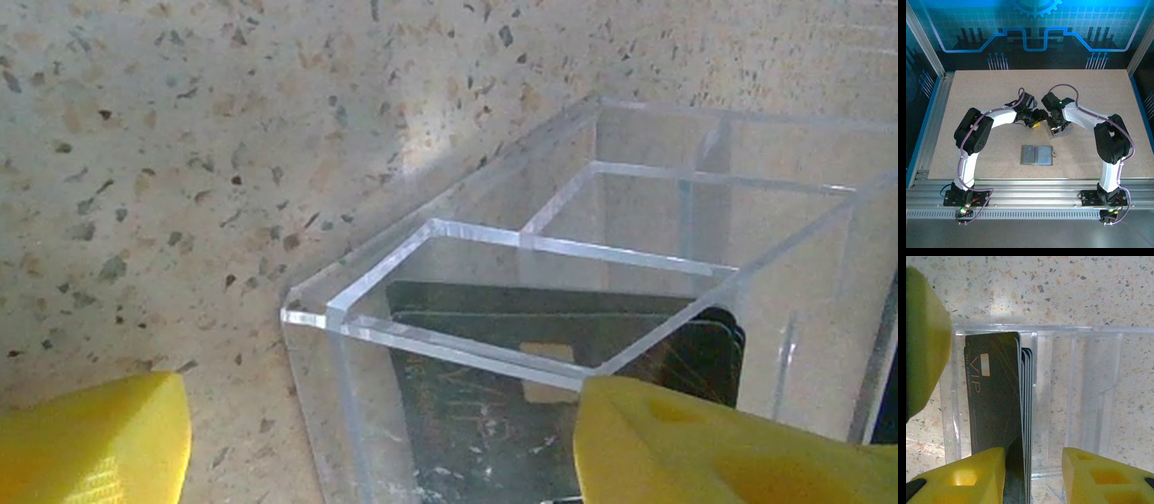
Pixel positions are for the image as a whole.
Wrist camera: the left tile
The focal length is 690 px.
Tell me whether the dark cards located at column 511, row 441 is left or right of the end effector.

Right.

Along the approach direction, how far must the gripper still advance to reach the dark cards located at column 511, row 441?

Approx. 11 mm.

